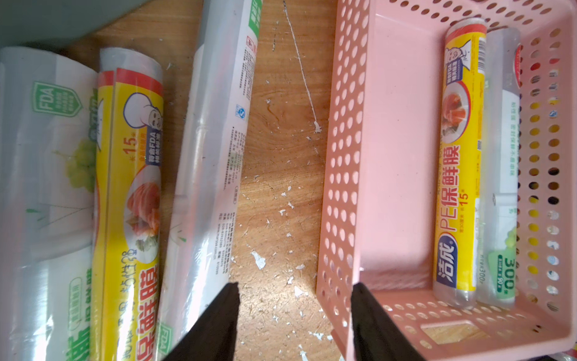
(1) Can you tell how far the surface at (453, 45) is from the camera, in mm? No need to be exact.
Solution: 239 mm.
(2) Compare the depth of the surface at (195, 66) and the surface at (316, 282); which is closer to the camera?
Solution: The surface at (195, 66).
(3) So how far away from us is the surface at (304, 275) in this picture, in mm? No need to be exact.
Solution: 219 mm.
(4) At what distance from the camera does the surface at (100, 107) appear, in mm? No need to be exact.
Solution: 146 mm.
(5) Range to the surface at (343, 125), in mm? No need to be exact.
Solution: 184 mm.
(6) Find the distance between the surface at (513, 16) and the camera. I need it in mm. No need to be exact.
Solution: 223 mm.
